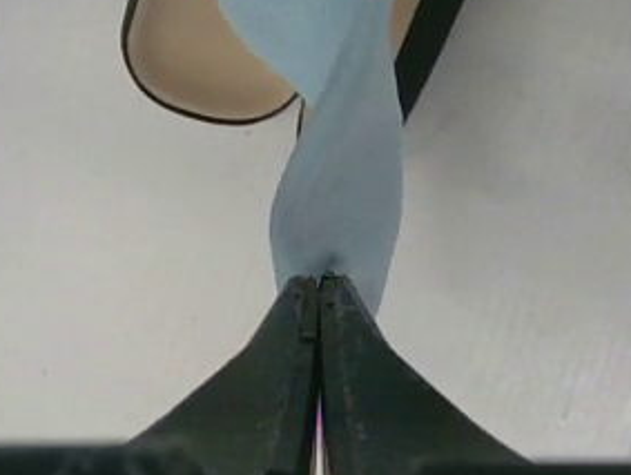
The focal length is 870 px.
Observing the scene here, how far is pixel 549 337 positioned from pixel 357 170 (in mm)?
123

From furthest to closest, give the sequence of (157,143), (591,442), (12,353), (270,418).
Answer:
(12,353), (157,143), (591,442), (270,418)

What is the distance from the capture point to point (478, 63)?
0.262 metres

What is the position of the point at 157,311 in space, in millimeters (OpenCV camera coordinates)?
(-56, 25, 314)

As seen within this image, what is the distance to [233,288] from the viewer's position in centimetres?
30.2

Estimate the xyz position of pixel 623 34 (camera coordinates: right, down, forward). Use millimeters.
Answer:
(89, -59, 246)

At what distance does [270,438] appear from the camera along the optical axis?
82mm

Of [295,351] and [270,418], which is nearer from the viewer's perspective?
[270,418]

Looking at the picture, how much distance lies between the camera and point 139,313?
0.317 m

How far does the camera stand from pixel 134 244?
1.030 feet

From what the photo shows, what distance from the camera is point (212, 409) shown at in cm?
8.9

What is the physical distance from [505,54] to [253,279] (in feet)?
0.367

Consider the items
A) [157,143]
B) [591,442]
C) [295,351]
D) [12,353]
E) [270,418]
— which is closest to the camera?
[270,418]

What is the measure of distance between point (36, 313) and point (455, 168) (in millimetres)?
170

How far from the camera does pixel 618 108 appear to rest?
0.818 feet

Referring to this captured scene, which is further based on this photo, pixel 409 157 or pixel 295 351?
pixel 409 157

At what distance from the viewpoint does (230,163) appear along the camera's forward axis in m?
0.296

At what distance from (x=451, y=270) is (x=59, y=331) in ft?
0.499

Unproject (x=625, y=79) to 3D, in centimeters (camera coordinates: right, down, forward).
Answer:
(9.0, -4.6, 24.8)

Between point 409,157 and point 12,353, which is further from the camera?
point 12,353

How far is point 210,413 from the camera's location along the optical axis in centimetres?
8.8

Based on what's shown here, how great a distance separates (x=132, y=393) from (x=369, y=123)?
0.616 feet
